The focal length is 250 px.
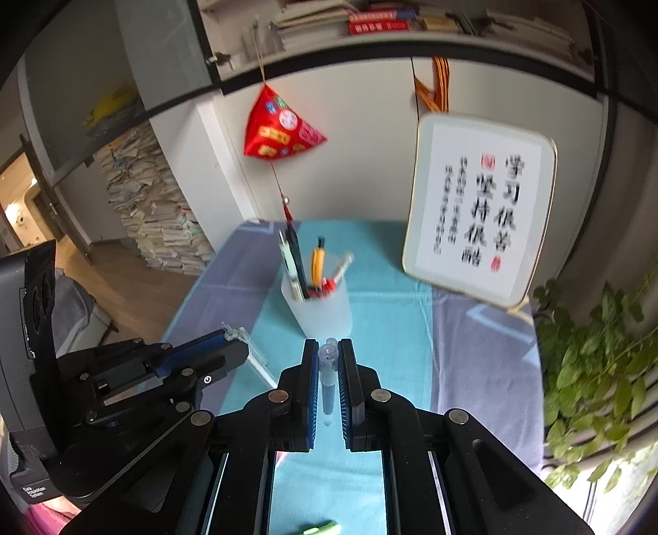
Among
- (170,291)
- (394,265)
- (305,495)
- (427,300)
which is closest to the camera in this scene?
(305,495)

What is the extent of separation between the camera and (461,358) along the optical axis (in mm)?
270

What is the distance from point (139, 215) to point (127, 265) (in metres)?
0.863

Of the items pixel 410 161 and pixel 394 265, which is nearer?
pixel 394 265

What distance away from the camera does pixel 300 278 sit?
29.2cm

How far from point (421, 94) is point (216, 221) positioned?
29.64 inches

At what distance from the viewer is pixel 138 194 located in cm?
97.8

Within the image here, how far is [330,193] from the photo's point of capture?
27.32 inches

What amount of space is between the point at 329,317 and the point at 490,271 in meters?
0.226

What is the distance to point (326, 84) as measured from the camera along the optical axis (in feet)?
1.494

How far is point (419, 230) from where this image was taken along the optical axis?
33.6cm

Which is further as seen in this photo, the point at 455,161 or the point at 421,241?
the point at 421,241

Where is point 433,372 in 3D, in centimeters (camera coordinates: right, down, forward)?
(12.6, 10.7, 26.8)

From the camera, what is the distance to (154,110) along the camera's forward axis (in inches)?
14.32

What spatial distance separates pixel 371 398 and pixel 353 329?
0.257 m

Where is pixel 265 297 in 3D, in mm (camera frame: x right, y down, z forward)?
(-99, 26, 401)

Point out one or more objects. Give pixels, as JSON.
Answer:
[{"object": "blue-tinted pen", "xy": [327, 383]}]

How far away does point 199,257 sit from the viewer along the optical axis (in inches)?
46.63
